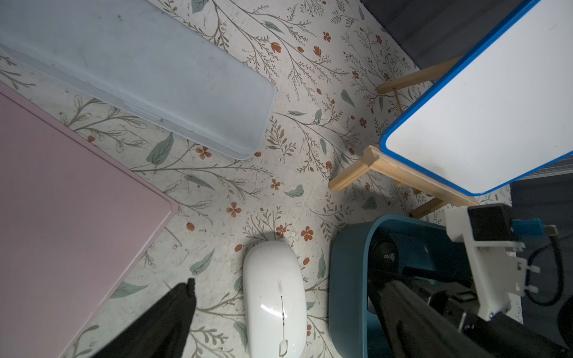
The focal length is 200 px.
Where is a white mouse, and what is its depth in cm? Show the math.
Position in the image: (273, 287)
Opposite edges: (244, 303), (305, 297)
Size in the image = √((305 - 244)² + (303 - 297)²) = 61 px
Real size ≈ 5.7 cm
Depth = focal length · real size / size in the image = 200 · 5.7 / 61 = 18.7 cm
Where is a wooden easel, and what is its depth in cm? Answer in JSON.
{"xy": [374, 160], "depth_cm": 19.6}
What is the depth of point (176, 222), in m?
0.181
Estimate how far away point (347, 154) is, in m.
0.301
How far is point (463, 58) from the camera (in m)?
0.145
